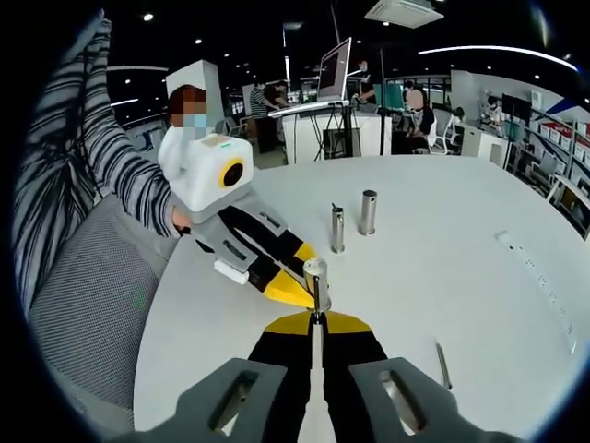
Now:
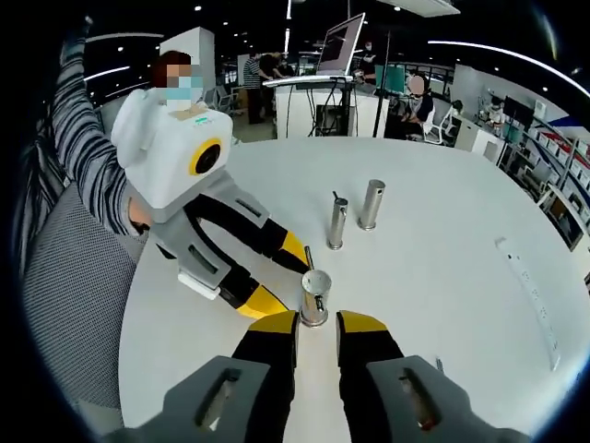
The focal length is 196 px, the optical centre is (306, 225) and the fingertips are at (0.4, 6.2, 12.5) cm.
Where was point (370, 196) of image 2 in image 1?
[365, 205]
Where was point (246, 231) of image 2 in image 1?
[268, 240]
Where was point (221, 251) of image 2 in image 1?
[250, 244]
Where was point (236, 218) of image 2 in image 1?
[260, 228]
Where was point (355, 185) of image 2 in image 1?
[356, 199]
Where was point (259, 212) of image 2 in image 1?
[278, 224]
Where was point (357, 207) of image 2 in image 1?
[356, 216]
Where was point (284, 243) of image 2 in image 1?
[298, 251]
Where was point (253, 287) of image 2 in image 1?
[276, 271]
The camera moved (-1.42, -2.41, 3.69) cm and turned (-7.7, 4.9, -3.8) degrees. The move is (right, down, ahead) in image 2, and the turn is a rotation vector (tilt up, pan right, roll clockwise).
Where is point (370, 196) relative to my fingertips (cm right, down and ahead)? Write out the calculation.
Same point in image 1: (365, 205)
Lens distortion: small
With the camera's turn undone = (365, 205) rotated by (7.7, -4.9, 3.8) degrees = (350, 182)
Shift in x = 350 - 370 = -20 px
Pixels from centre = 350 - 306 = 44 px
Depth = (focal length × move right - pixels from centre × move ahead) / shift = (196 × (-1.42) - 44 × 3.69) / (-20) = (-278.32 - 162.36) / (-20) = -440.68 / (-20) = 22.0 cm
Right of the camera ≈ 7.5 cm
Down from the camera ≈ -3.5 cm
Offset = (right, down, depth) - fingertips = (7.5, -3.5, 22.0) - (0.4, 6.2, 12.5) = (7.1, -9.7, 9.5) cm
Would the fingertips close on that exact spot? no
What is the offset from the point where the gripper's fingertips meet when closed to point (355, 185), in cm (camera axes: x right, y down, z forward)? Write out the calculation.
Same point in image 1: (356, 199)
Lens distortion: small
With the camera's turn undone = (356, 199) rotated by (7.7, -4.9, 3.8) degrees = (342, 175)
Shift in x = 342 - 355 = -13 px
Pixels from centre = 342 - 306 = 36 px
Depth = (focal length × move right - pixels from centre × move ahead) / shift = (196 × (-1.42) - 36 × 3.69) / (-13) = (-278.32 - 132.84) / (-13) = -411.16 / (-13) = 31.6 cm
Right of the camera ≈ 8.1 cm
Down from the camera ≈ -6.7 cm
Offset = (right, down, depth) - fingertips = (8.1, -6.7, 31.6) - (0.4, 6.2, 12.5) = (7.7, -12.9, 19.1) cm
Would the fingertips close on that exact spot? no
